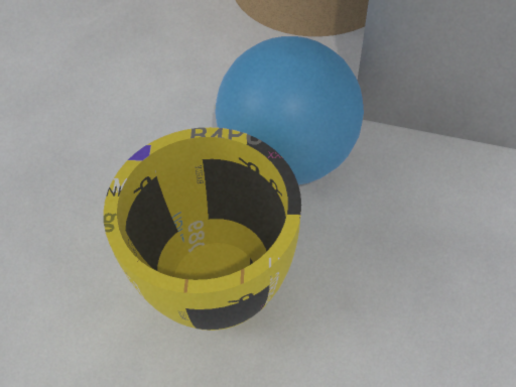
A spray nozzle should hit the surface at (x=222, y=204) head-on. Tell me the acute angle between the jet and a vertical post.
75 degrees
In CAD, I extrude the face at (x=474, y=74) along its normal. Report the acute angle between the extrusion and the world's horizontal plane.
0 degrees
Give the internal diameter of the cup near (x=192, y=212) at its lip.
61 mm
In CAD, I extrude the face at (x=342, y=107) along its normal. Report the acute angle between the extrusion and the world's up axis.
51 degrees
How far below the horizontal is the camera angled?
56 degrees
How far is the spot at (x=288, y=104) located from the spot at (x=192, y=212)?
63 mm
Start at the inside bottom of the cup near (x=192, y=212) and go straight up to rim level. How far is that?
60 mm
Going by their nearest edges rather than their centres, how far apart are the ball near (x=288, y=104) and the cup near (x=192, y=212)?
9 mm
